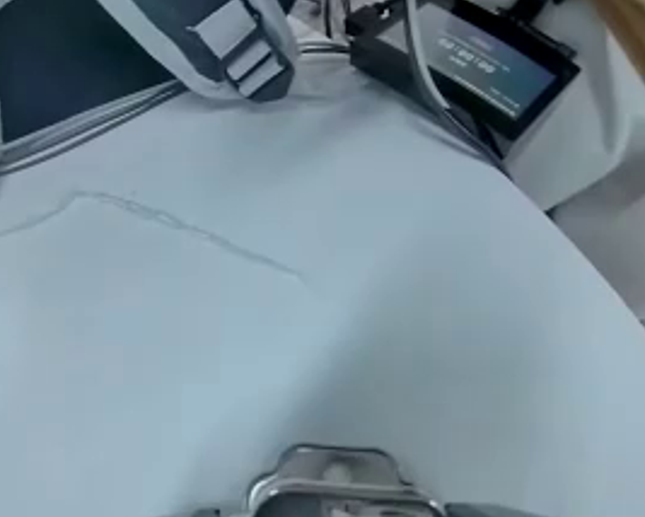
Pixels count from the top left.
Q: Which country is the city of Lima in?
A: Peru
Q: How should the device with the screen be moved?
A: Lift it gently by its casing, without pulling on the cables or pressing the screen.
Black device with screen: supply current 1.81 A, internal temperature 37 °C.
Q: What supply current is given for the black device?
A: 1.81 A
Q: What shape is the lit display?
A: Rectangular
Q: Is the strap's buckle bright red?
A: No
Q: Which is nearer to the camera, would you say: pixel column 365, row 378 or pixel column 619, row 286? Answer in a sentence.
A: Pixel column 365, row 378 is closer.
